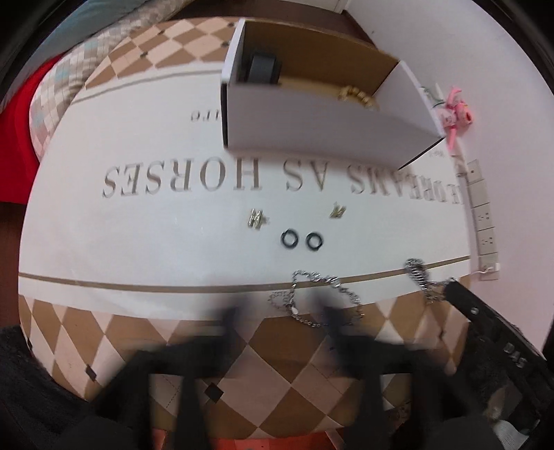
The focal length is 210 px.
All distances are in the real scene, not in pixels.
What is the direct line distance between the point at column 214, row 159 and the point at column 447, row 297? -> Best guess: 230 mm.
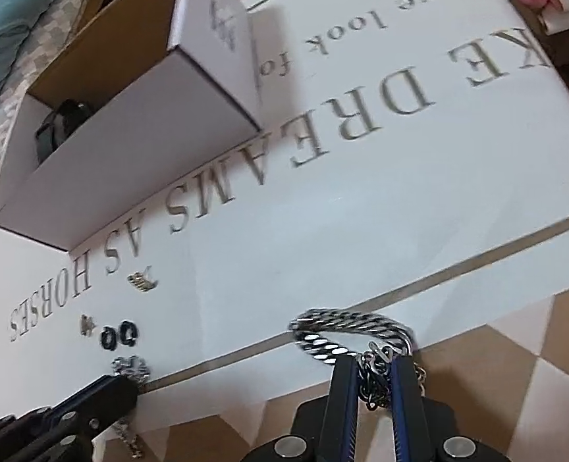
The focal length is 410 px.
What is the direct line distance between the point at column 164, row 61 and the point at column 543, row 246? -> Best guess: 166 mm.
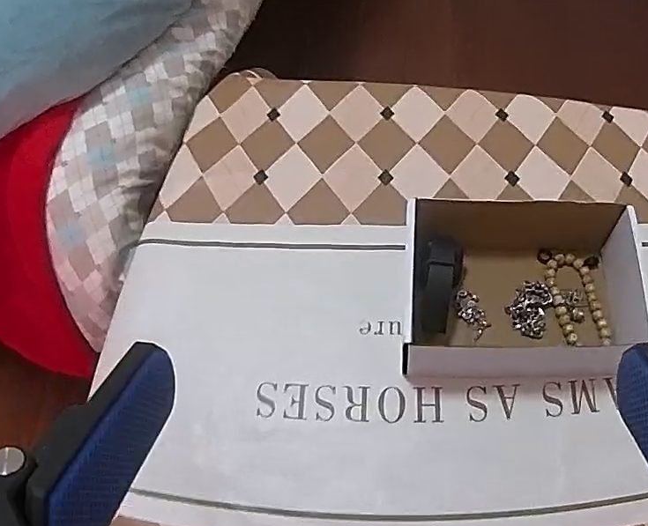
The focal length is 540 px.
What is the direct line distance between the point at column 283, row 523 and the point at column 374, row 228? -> Best guess: 262 mm.
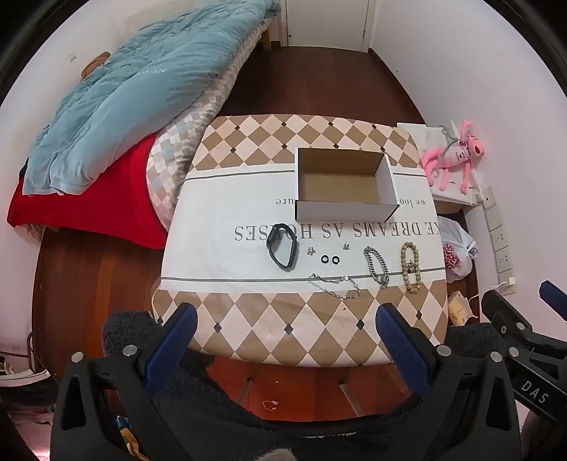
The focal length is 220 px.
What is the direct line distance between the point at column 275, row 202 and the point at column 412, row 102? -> Best guess: 1456 mm.
